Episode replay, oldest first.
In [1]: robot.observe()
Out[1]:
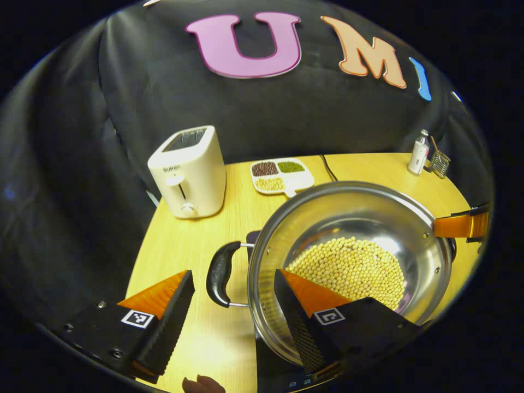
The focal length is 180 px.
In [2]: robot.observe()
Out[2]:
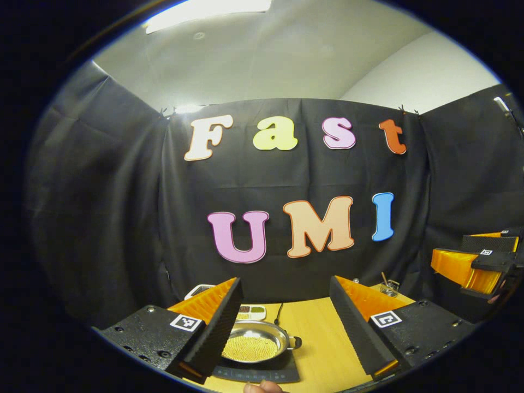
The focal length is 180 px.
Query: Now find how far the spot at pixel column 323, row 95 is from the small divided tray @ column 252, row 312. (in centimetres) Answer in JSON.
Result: {"answer_cm": 227.0}
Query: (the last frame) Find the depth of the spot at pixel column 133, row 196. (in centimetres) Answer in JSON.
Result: {"answer_cm": 69.1}
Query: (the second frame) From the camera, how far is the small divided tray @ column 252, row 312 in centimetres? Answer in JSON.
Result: {"answer_cm": 65.8}
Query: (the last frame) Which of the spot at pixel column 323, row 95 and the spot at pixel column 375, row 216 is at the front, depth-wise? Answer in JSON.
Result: {"answer": "spot at pixel column 375, row 216"}
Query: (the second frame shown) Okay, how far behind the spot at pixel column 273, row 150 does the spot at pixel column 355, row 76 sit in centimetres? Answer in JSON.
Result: {"answer_cm": 39.0}
